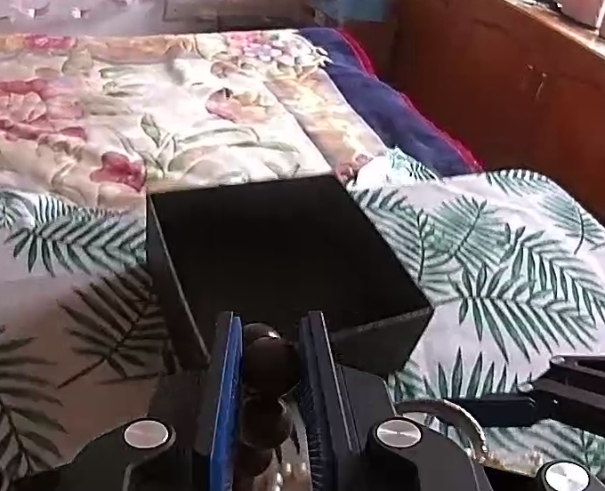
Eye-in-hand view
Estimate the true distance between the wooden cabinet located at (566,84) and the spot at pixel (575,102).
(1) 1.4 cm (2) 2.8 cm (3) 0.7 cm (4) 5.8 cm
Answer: (4)
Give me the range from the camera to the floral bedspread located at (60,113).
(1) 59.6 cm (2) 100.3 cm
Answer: (2)
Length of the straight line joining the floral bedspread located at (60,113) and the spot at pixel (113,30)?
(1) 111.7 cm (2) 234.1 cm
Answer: (1)
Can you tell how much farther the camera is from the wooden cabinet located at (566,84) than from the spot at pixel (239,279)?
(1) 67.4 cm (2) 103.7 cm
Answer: (2)
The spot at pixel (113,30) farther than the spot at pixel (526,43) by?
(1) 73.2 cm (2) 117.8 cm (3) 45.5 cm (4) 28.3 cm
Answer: (3)
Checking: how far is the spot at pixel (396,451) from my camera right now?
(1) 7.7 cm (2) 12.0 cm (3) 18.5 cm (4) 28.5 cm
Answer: (1)
